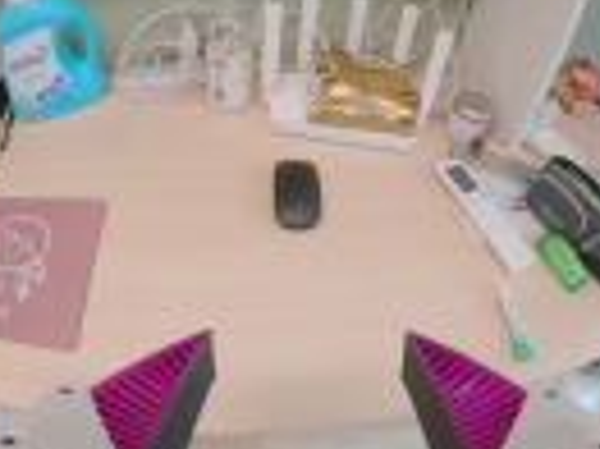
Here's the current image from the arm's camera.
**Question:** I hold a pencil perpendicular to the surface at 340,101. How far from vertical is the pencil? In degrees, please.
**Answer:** approx. 51 deg

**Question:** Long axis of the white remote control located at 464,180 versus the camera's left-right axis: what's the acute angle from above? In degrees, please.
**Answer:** approx. 71 deg

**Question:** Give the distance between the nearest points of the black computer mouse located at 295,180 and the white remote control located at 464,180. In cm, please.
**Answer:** approx. 17.7 centimeters

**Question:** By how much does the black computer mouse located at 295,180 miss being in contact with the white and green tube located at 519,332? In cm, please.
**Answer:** approx. 23.4 centimeters

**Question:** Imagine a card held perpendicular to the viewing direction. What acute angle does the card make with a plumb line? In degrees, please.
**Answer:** approx. 53 deg

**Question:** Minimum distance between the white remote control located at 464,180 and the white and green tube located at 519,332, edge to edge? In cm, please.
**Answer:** approx. 4.1 centimeters

